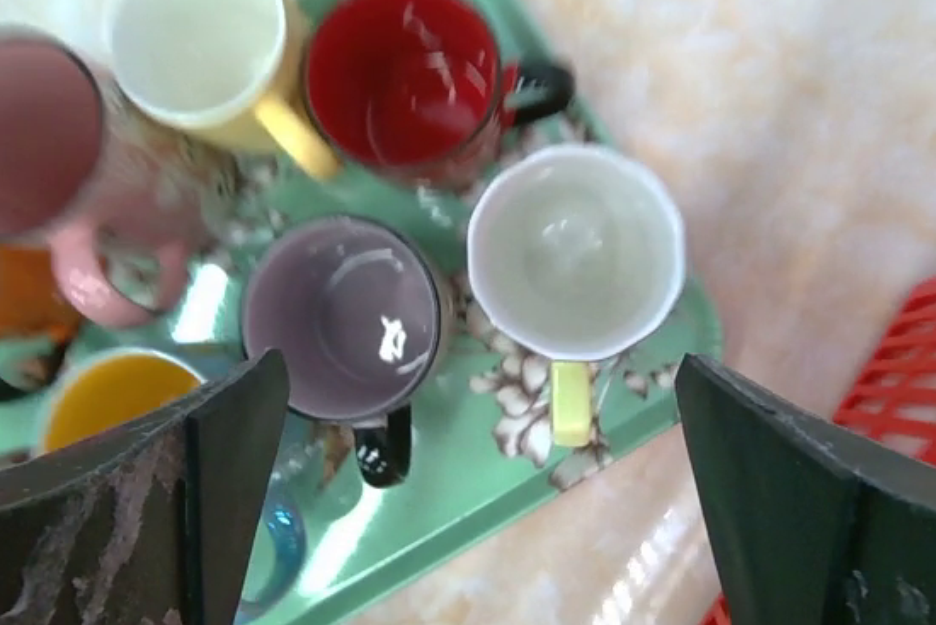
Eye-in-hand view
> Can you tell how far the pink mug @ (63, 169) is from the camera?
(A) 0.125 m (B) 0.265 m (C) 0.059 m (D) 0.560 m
B
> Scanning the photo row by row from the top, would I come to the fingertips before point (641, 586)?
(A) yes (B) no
A
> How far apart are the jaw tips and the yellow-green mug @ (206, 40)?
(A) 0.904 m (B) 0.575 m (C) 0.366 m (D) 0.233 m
D
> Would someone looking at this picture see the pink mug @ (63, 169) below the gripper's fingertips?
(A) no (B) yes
A
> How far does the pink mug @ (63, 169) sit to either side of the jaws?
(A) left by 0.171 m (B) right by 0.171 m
A
